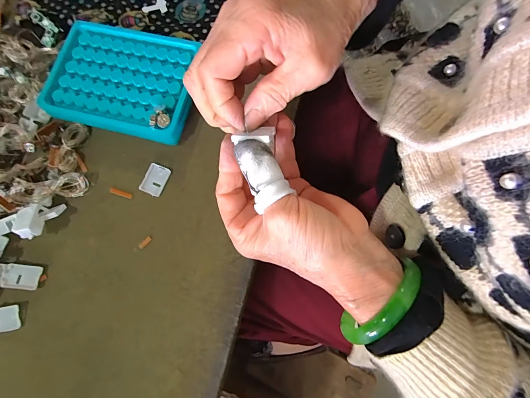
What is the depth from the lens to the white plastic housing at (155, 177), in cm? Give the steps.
Edge pixels: (162, 165), (148, 193)
True span across the view ≈ 2.8 cm
Span in pixels = √((162 − 148)² + (193 − 165)²) = 31 px
Focal length ≈ 300 px
Depth = focal length × true span / span in pixels = 300 × 2.8 / 31 = 27.1 cm
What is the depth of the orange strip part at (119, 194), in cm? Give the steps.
Edge pixels: (109, 189), (133, 197)
True span across the view ≈ 2.2 cm
Span in pixels = √((133 − 109)² + (197 − 189)²) = 25 px
Depth = focal length × true span / span in pixels = 300 × 2.2 / 25 = 26.4 cm
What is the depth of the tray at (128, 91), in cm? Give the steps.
Edge pixels: (49, 72), (191, 105)
True span across the view ≈ 13.7 cm
Span in pixels = √((191 − 49)² + (105 − 72)²) = 146 px
Depth = focal length × true span / span in pixels = 300 × 13.7 / 146 = 28.2 cm
